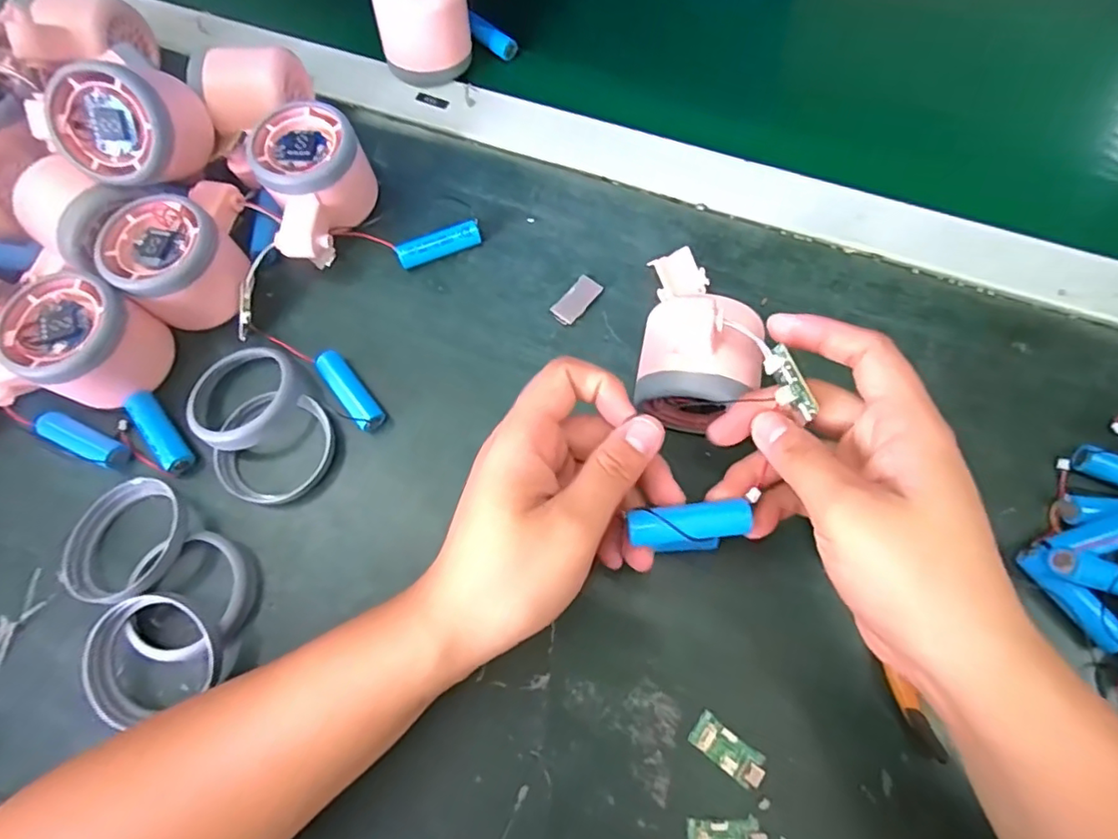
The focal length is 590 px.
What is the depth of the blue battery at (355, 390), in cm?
32.0
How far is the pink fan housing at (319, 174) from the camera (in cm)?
34.5
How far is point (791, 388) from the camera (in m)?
0.233
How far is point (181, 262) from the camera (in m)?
0.296
